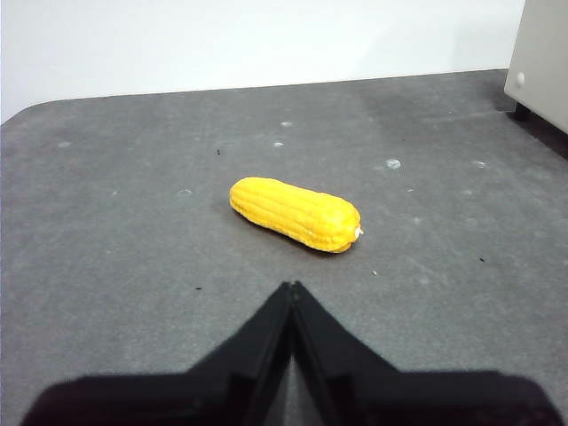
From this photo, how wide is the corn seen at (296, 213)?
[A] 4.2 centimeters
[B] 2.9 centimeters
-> A
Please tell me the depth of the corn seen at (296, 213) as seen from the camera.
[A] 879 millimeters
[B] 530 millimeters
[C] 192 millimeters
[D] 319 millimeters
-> D
